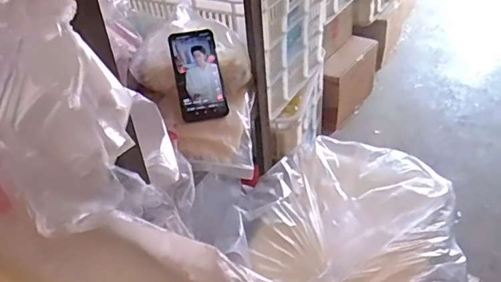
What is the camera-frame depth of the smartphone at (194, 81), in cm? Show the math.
Edges: (190, 31), (206, 120)
True size across the view ≈ 15.1 cm
Apparent size = √((206 − 190)² + (120 − 31)²) = 90 px
Focal length ≈ 470 px
Distance from the camera = focal length × true size ÷ apparent size = 470 × 15.1 ÷ 90 = 78.9 cm
